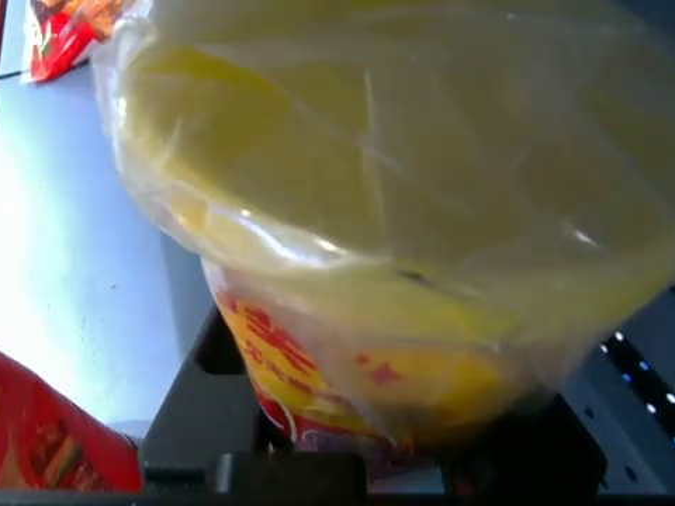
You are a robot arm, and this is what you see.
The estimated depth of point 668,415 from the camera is 0.187 meters.
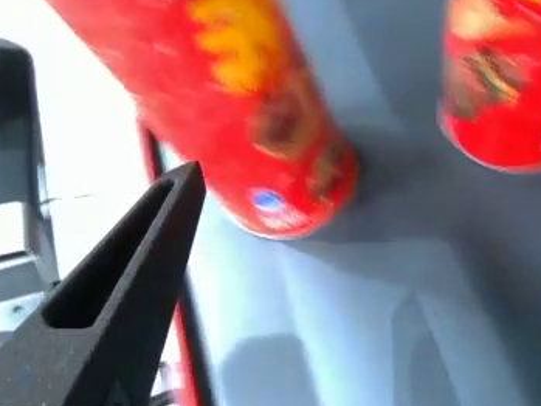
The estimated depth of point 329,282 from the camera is 0.229 meters.
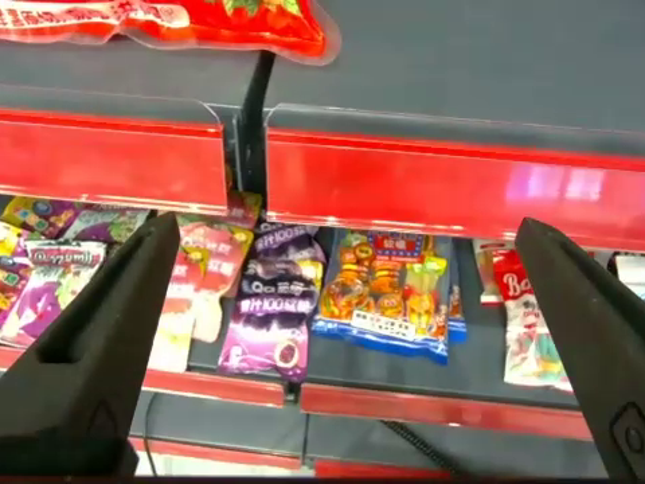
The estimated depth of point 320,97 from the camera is 0.189 meters.
